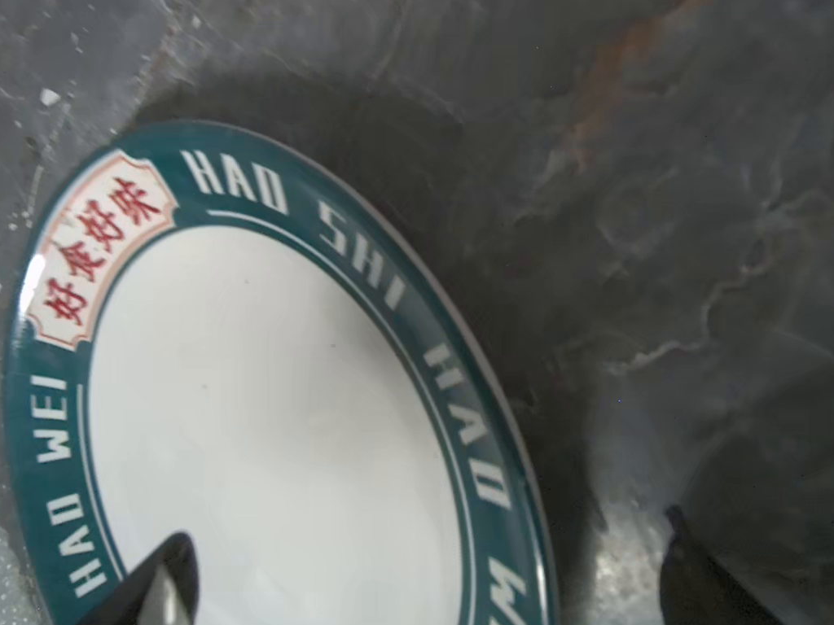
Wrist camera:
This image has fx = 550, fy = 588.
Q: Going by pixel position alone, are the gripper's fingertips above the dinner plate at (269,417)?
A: nope
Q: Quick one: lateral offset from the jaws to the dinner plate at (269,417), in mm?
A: left by 46 mm
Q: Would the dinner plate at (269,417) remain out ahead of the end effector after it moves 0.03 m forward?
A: yep
